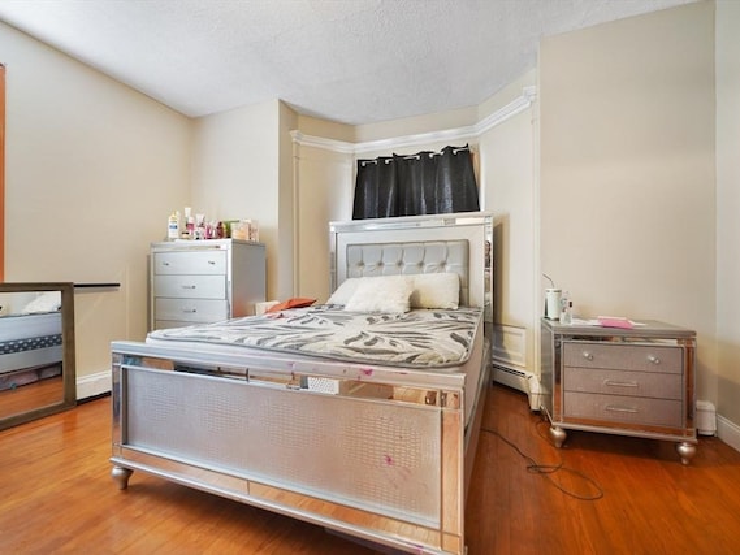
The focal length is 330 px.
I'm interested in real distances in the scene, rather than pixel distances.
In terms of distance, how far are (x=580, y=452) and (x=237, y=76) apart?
12.0 ft

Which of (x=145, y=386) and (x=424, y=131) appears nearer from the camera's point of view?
(x=145, y=386)

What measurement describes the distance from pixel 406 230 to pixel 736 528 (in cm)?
252

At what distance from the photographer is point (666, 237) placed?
6.67ft

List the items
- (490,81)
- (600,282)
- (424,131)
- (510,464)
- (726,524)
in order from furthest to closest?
(424,131)
(490,81)
(600,282)
(510,464)
(726,524)

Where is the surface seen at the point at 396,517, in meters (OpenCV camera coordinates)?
(0.08, 0.74, 1.01)

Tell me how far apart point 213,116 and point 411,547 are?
3.92 m

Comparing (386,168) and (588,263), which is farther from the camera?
(386,168)

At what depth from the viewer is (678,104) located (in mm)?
2008

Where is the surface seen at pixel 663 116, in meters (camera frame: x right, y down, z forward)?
(1.84, -1.01, 2.04)

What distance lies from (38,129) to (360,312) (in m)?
2.67

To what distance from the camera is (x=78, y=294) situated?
2649 millimetres

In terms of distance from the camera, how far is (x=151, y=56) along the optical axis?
2.54 metres

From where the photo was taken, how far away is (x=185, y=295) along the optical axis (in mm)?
2901

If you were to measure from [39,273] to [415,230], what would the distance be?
289cm

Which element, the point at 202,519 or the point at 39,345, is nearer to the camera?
the point at 202,519

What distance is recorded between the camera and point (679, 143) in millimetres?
2008

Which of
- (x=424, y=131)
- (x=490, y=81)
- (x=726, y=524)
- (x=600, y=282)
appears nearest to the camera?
(x=726, y=524)

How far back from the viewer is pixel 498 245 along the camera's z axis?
295 centimetres

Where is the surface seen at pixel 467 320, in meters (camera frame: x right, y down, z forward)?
(0.58, 0.25, 1.93)

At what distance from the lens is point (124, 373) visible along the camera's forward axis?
4.79ft

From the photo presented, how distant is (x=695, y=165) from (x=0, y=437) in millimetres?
4473

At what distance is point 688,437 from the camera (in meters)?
1.63
